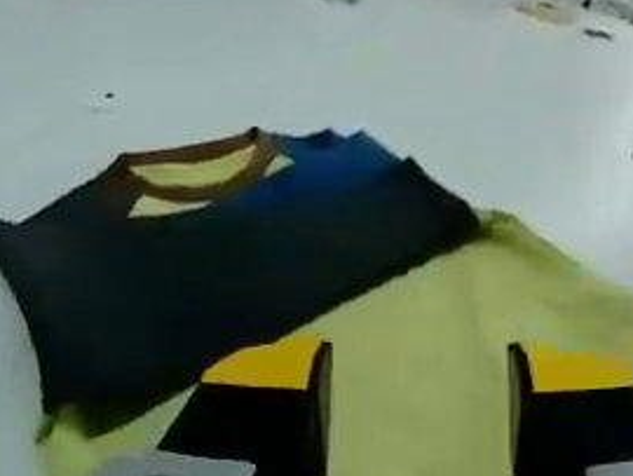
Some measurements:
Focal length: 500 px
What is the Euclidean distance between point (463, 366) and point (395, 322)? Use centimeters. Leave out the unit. 4.6
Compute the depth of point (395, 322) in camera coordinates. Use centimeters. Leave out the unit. 27.6
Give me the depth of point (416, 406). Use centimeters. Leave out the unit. 23.2
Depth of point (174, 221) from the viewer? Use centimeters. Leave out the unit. 31.8
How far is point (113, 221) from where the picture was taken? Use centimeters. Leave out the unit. 30.8
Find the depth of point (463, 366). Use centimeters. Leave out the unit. 25.3
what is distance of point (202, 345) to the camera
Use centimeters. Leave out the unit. 24.3
